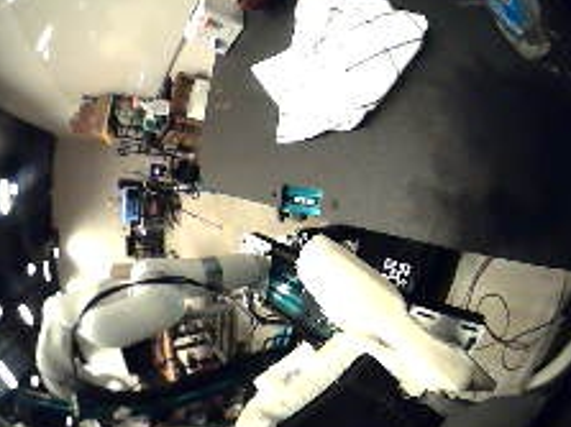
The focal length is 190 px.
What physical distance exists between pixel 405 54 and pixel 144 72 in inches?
71.69

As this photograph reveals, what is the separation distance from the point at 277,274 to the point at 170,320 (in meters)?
0.269

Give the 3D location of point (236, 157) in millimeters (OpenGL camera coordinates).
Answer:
(-132, 154, -505)

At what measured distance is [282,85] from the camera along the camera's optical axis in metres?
0.345

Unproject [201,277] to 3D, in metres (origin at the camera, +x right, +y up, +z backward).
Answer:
(-0.180, -0.144, -0.394)

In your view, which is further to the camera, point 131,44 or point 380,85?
point 131,44

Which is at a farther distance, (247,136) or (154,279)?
(247,136)

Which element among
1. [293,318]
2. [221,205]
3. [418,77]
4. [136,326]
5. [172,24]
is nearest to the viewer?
[418,77]

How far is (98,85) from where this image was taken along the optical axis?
105.4 centimetres

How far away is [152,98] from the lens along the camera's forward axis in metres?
1.490

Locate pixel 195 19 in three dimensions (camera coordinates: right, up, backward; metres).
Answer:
(-0.285, 0.645, -0.401)

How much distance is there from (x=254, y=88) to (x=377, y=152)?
38.2 centimetres

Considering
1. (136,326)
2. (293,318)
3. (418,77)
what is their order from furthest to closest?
(293,318), (136,326), (418,77)

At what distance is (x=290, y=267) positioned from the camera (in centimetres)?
45.5

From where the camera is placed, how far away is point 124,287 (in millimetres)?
252

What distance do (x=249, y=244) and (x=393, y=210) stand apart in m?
0.415

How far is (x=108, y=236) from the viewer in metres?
3.494

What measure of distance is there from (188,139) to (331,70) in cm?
150.2

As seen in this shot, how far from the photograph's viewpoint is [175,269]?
0.363 metres

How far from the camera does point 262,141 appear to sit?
0.417m

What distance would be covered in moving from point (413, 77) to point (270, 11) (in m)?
0.515

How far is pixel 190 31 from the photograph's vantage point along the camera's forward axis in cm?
44.6

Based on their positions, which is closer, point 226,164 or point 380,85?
point 380,85
